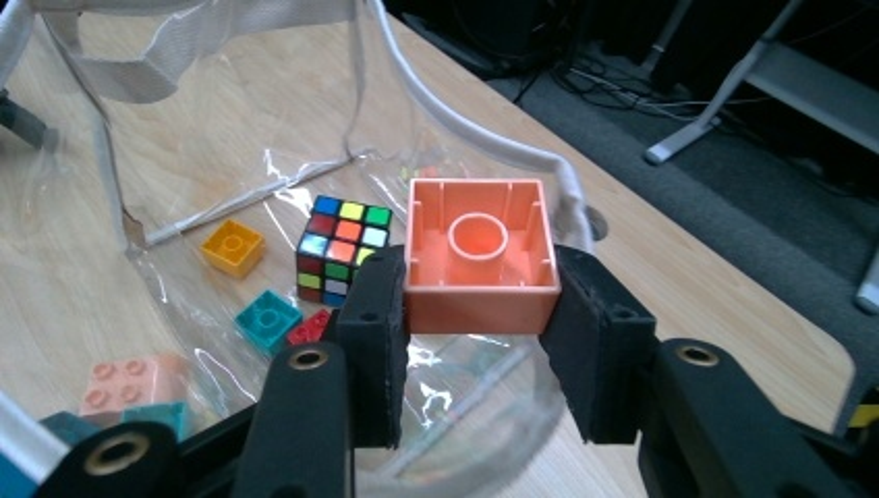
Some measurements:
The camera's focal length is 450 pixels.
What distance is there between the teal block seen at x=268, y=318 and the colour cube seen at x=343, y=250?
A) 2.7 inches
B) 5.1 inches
A
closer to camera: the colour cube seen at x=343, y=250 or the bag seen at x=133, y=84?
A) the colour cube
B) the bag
B
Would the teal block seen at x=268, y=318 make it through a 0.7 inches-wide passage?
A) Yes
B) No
B
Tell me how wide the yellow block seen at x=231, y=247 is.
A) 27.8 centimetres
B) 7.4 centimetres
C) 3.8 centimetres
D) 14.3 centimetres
C
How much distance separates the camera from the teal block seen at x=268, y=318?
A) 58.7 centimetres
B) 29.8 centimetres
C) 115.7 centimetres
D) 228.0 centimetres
B
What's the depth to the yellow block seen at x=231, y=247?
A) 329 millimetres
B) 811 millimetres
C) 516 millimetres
A
